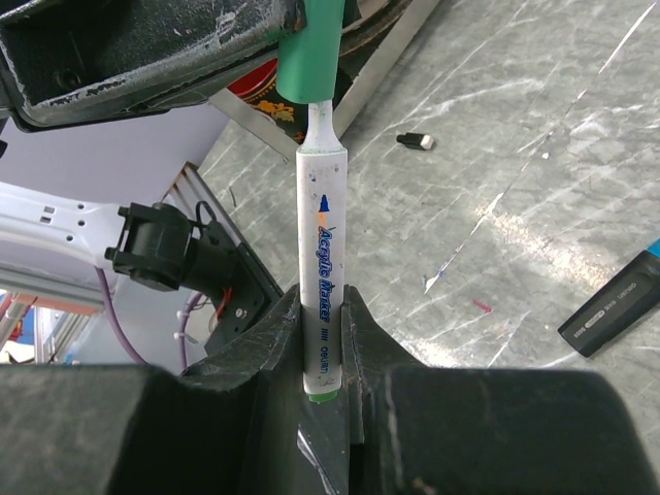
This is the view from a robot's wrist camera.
[request] what is distance of point (x=282, y=319) to the camera
Answer in cm. Return JSON.
[reply] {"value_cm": 10.7}
[request] Find the distance between point (x=519, y=109) and the camera. Answer in cm. Return JSON.
[reply] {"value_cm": 35.1}
[request] Tell me how far into the scene point (x=83, y=223) sits, measured from the camera. Answer in cm. Return JSON.
[reply] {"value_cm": 40.7}
[request] From this vantage point, how far off is point (x=157, y=249) in cm? Return JSON.
[reply] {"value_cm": 42.6}
[request] Of the two, point (x=255, y=162) and point (x=572, y=333), which one is farther back? Return JSON.
[reply] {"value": "point (x=255, y=162)"}
[request] What's the camera depth reading for point (x=565, y=272) in cm? Return JSON.
[reply] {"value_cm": 28.4}
[request] Find the distance between point (x=282, y=319) and point (x=572, y=333). Answer in cm. Return JSON.
[reply] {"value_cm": 22.8}
